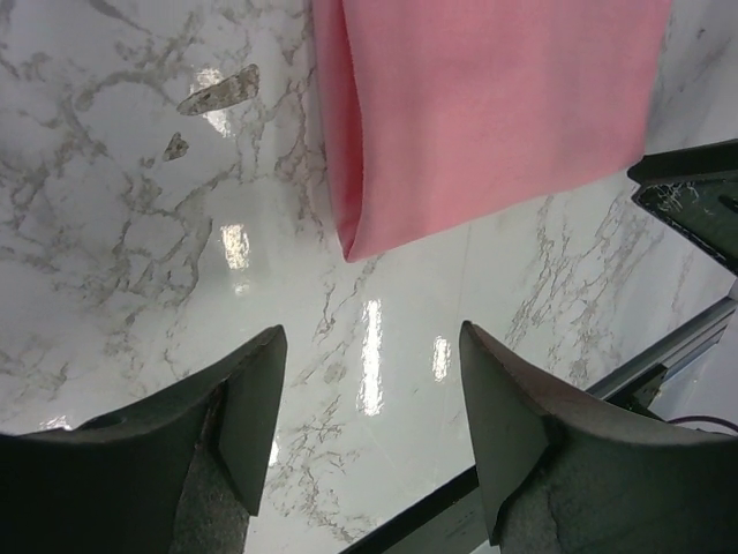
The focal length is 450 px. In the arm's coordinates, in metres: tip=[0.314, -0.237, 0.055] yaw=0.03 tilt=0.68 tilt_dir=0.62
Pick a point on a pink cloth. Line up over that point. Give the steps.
Pink cloth: at (467, 109)
Where the gripper would land: (307, 278)
Error right in the picture ≈ 0.049 m
Error up in the picture ≈ 0.065 m
Picture right, in the arm's axes = (cos(yaw), sin(yaw)) = (cos(0.03), sin(0.03)) = (1.000, 0.030)
Picture up, in the arm's axes = (-sin(yaw), cos(yaw)) = (-0.030, 1.000)
Move = error right * picture right + error up * picture up = 0.049 * (1.000, 0.030) + 0.065 * (-0.030, 1.000) = (0.047, 0.066) m
Target = tip + move = (0.314, -0.237) + (0.047, 0.066) = (0.361, -0.171) m
Length of the move = sqrt(0.047^2 + 0.066^2) = 0.081 m
Lined up already (within 0.02 m)? 0.081 >= 0.02, so no
